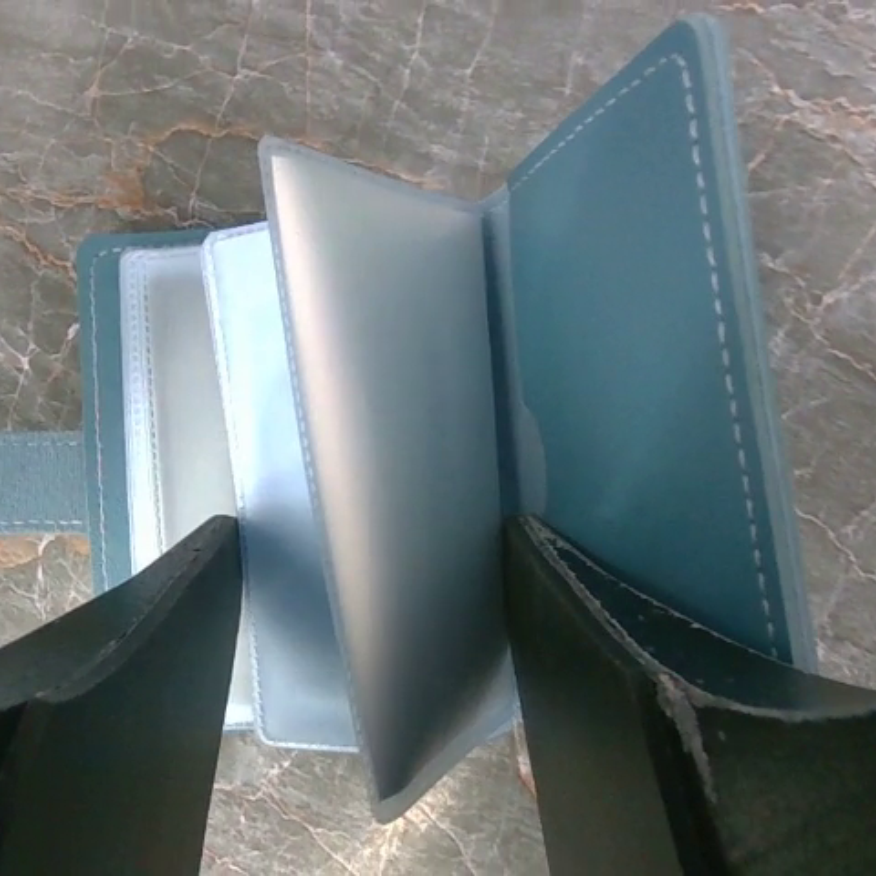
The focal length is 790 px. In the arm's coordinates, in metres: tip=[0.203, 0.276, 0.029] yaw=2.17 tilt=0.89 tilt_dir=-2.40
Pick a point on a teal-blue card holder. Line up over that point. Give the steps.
Teal-blue card holder: pixel (632, 329)
Spot straight below the gripper: (373, 531)
Error right in the picture ≈ 0.043 m
Error up in the picture ≈ 0.033 m
Picture right, in the arm's axes = (cos(yaw), sin(yaw)) = (cos(2.17), sin(2.17)) = (-0.564, 0.826)
Picture up, in the arm's axes = (-sin(yaw), cos(yaw)) = (-0.826, -0.564)
Move = error right × picture right + error up × picture up = 0.043 × (-0.564, 0.826) + 0.033 × (-0.826, -0.564) = (-0.052, 0.017) m
Goal = tip + move = (0.203, 0.276) + (-0.052, 0.017) = (0.151, 0.293) m
Distance to move = √((-0.052)² + 0.017²) = 0.055 m
Lined up before moving (within 0.02 m)? 0.055 ≥ 0.02, so no
